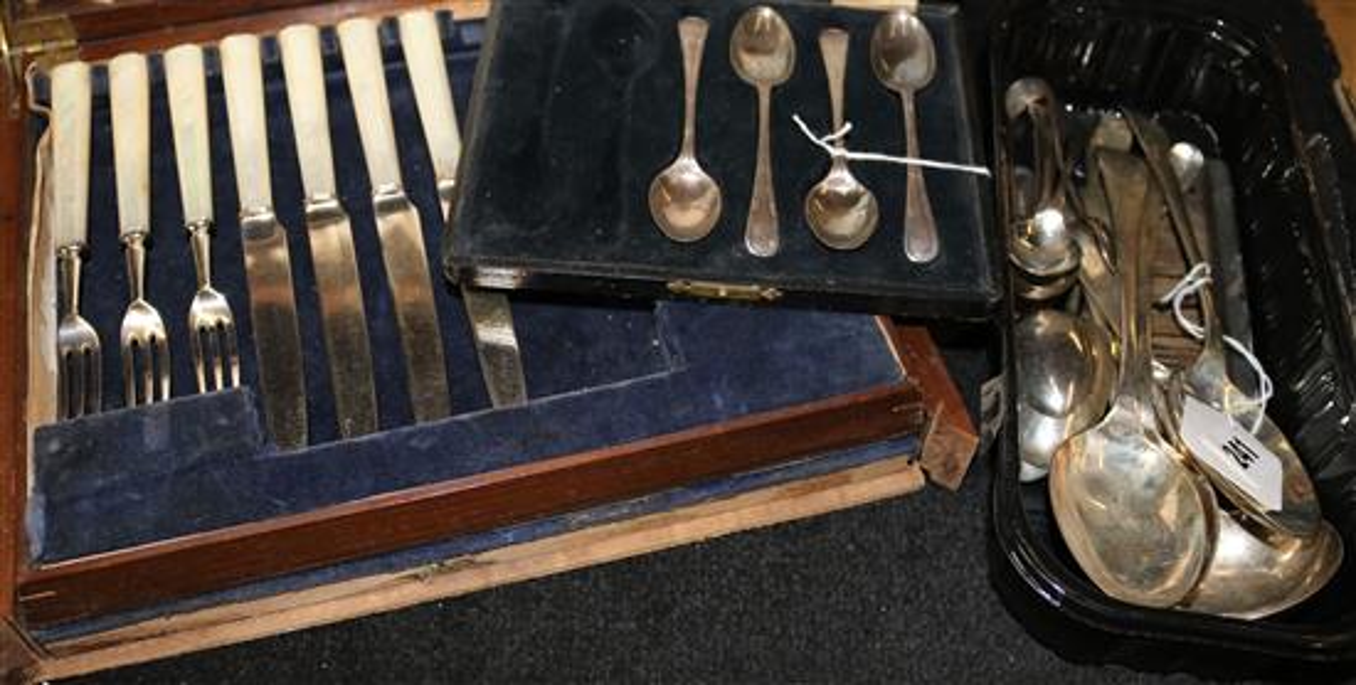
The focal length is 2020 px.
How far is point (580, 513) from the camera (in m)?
0.865
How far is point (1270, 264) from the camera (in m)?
0.929
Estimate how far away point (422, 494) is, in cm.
81.8
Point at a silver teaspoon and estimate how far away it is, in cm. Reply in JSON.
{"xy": [908, 77], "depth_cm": 93.2}
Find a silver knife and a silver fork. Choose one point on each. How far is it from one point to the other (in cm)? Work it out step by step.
Silver knife: at (262, 242), depth ≈ 89.1 cm
Silver fork: at (72, 242), depth ≈ 89.5 cm
Offset in the image plane ≈ 8.5 cm
Depth offset = 89.5 − 89.1 = 0.4 cm
Distance = √(offset in the image plane² + depth offset²) = √(8.5² + 0.4²) = 8.5 cm
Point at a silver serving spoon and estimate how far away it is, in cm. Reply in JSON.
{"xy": [1125, 452], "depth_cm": 86.6}
